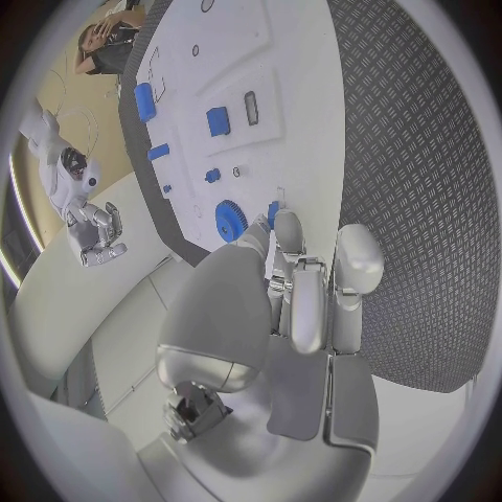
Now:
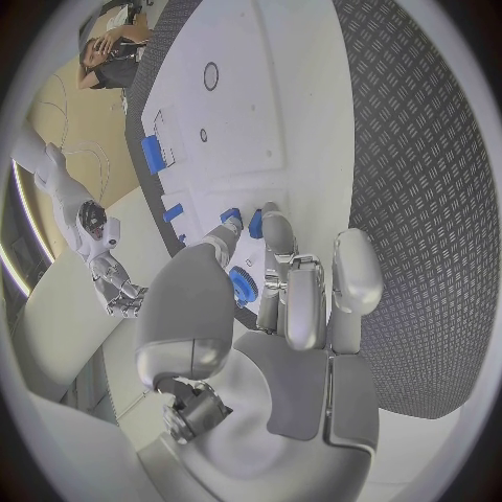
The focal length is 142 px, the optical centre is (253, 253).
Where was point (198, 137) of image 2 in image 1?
[190, 55]
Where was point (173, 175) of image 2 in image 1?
[162, 118]
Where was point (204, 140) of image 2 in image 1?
[195, 55]
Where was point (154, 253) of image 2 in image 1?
[145, 241]
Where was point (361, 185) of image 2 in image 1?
[349, 49]
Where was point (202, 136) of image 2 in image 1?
[194, 52]
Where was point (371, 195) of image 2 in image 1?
moved
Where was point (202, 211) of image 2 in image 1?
[189, 142]
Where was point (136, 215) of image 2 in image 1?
[128, 201]
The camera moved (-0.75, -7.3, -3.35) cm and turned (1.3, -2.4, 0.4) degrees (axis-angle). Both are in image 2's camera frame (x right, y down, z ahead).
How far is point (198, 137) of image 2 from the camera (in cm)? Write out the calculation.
In image 1: (190, 55)
Lens distortion: too large to triangulate
Estimated depth ≈ 13.3 cm
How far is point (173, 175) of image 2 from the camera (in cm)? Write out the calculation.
In image 1: (162, 118)
Lens distortion: too large to triangulate
Estimated depth ≈ 22.6 cm
